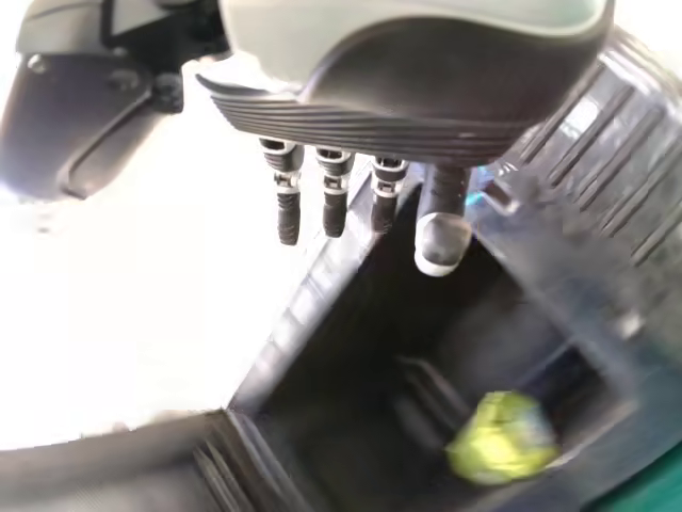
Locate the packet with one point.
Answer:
(504, 438)

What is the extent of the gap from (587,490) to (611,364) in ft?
0.257

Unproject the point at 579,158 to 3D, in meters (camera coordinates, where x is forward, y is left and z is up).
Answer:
(0.170, -0.098, 0.043)

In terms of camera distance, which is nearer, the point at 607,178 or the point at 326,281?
the point at 607,178

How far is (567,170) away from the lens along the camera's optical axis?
174 millimetres

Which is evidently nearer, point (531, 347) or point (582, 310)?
point (582, 310)

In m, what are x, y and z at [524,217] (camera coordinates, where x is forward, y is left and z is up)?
(0.190, -0.077, 0.017)

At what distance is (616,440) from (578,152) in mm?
151

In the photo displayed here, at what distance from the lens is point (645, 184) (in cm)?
15.3

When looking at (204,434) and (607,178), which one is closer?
(607,178)

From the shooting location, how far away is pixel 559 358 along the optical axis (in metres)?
0.428

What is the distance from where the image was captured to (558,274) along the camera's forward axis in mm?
184

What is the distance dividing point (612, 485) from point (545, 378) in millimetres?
274

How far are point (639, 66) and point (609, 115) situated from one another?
3.0 cm

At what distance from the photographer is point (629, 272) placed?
16.2cm

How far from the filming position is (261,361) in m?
0.358

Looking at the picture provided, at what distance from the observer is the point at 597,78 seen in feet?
0.524

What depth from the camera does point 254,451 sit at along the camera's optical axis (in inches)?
14.14
